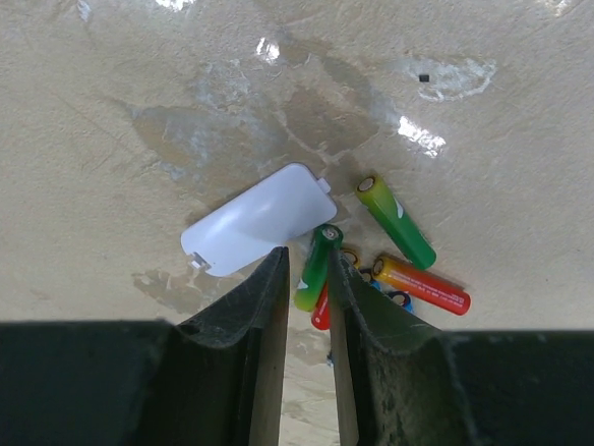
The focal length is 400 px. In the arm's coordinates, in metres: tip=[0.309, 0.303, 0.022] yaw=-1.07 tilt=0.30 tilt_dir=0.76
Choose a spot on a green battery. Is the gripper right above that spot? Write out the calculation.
Green battery: at (315, 266)
Going straight down, the gripper lands at: (309, 237)
Error right in the image ≈ 0.003 m
Error up in the image ≈ -0.010 m
Image right, in the arm's axes = (cos(yaw), sin(yaw)) = (cos(-1.07), sin(-1.07)) = (0.480, -0.877)
Image up, in the arm's axes = (-sin(yaw), cos(yaw)) = (0.877, 0.480)
Move = error right × image right + error up × image up = 0.003 × (0.480, -0.877) + (-0.010) × (0.877, 0.480) = (-0.007, -0.007) m
New position = tip + move = (0.309, 0.303) + (-0.007, -0.007) = (0.302, 0.296) m
Length of the move = √((-0.007)² + (-0.007)²) = 0.010 m
Lined up (within 0.02 m)? 0.010 < 0.02, so yes
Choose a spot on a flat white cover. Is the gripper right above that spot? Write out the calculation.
Flat white cover: at (257, 218)
Going straight down, the gripper lands at: (309, 237)
Error right in the image ≈ -0.019 m
Error up in the image ≈ 0.011 m
Image right, in the arm's axes = (cos(yaw), sin(yaw)) = (cos(-1.07), sin(-1.07)) = (0.480, -0.877)
Image up, in the arm's axes = (-sin(yaw), cos(yaw)) = (0.877, 0.480)
Move = error right × image right + error up × image up = -0.019 × (0.480, -0.877) + 0.011 × (0.877, 0.480) = (0.001, 0.022) m
New position = tip + move = (0.309, 0.303) + (0.001, 0.022) = (0.310, 0.325) m
Length of the move = √(0.001² + 0.022²) = 0.022 m
Lined up (within 0.02 m)? 0.022 ≥ 0.02, so no
